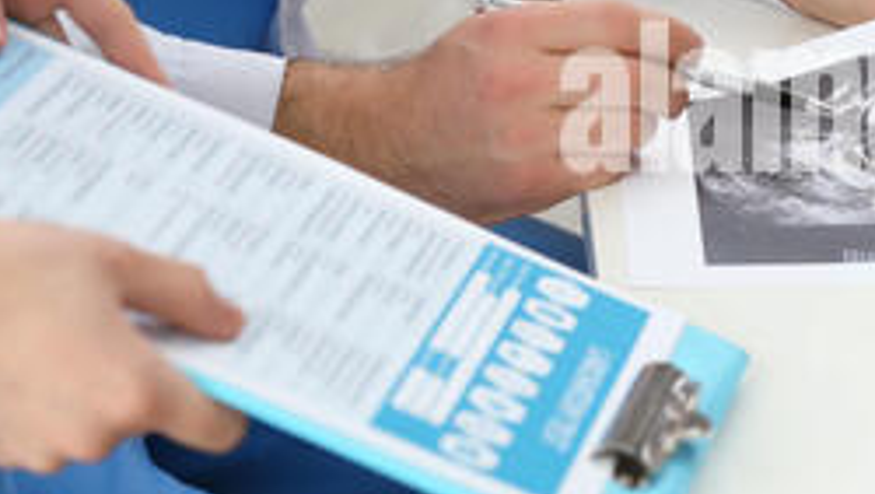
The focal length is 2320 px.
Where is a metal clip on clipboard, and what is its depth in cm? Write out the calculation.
Location: (652, 425)
Edge pixels: (617, 478), (684, 373)
Size in the image = √((684 − 617)² + (478 − 373)²) = 125 px
Physical size ≈ 4.1 cm
Distance from the camera = focal length × physical size / size in the image = 2320 × 4.1 / 125 = 76.1 cm
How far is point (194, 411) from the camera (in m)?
0.72
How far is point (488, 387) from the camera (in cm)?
76.6
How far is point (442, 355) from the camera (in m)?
0.77
